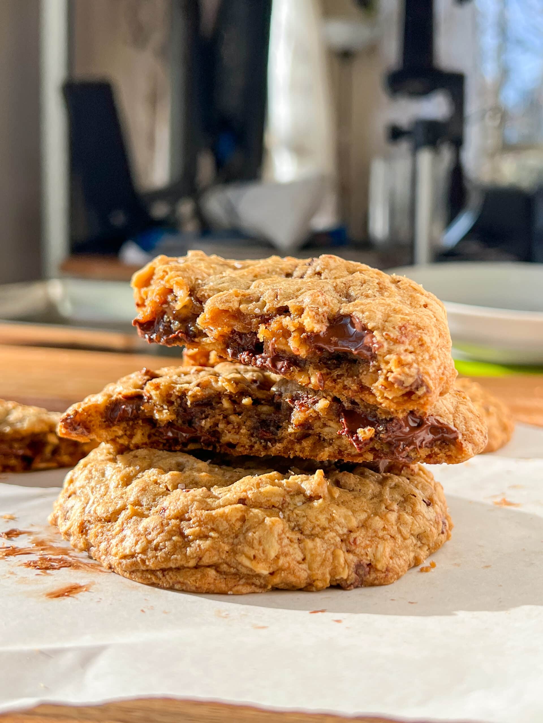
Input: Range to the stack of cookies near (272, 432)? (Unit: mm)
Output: 260 mm.
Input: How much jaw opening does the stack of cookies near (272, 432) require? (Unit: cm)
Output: 9.2 cm.
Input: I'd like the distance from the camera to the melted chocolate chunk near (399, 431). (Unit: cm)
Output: 24.5 cm.
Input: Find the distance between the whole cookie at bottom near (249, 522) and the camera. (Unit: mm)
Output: 245 mm.
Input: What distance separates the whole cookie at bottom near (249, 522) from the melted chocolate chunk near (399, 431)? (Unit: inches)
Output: 1.4 in.
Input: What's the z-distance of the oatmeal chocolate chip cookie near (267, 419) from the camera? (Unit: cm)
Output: 26.0 cm.
